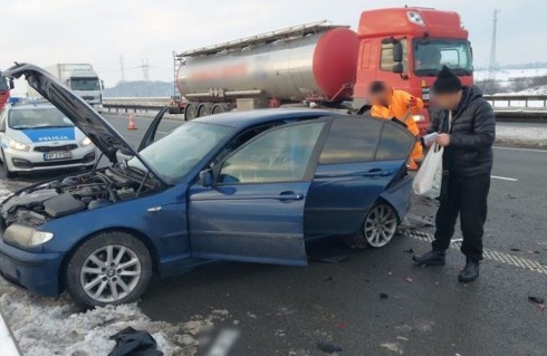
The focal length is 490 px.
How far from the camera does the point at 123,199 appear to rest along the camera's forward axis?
3995 millimetres

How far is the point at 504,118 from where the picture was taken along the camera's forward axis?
1859 cm

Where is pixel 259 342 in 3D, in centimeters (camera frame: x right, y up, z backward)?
(-10, -112, -338)

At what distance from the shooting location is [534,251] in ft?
16.8

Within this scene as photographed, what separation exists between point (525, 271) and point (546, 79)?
1961 inches

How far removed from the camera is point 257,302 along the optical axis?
3972 millimetres

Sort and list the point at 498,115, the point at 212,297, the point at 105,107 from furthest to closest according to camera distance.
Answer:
the point at 105,107
the point at 498,115
the point at 212,297

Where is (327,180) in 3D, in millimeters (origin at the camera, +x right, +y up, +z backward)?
(498, -20, -4602)

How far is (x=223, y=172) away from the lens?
408cm

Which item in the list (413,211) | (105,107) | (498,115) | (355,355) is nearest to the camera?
(355,355)

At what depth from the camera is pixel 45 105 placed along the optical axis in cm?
1059

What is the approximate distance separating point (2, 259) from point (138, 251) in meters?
1.07

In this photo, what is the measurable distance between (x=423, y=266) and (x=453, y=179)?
2.87 feet

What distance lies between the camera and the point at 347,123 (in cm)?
484

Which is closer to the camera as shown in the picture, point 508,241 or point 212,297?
point 212,297

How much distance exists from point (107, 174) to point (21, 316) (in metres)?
1.61

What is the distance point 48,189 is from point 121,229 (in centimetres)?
142

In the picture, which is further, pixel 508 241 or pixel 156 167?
pixel 508 241

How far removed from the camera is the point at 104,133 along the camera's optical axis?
4.73m

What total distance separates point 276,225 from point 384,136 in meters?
1.76

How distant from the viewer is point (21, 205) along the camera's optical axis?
4.16 metres

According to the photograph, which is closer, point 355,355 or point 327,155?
point 355,355

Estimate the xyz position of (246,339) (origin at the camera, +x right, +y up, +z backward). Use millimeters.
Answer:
(-191, -1120, -3407)
